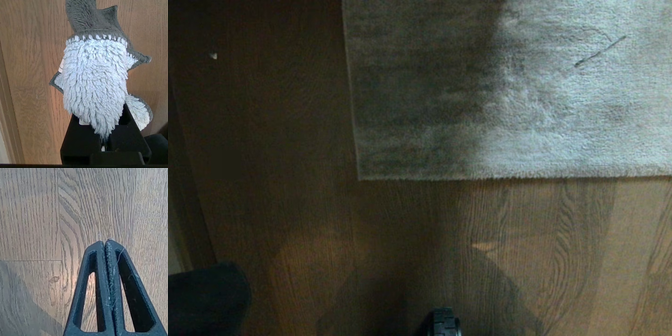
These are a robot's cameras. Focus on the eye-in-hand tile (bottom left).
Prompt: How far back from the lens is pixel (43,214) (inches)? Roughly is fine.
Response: 17

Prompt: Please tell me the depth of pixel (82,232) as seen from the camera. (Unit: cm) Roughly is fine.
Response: 45

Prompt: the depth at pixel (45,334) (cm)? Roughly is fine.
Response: 53

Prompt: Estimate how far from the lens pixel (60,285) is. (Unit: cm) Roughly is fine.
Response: 49

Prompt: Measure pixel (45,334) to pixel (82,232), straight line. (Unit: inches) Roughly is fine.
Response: 9

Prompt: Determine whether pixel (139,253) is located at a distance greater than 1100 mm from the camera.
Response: no

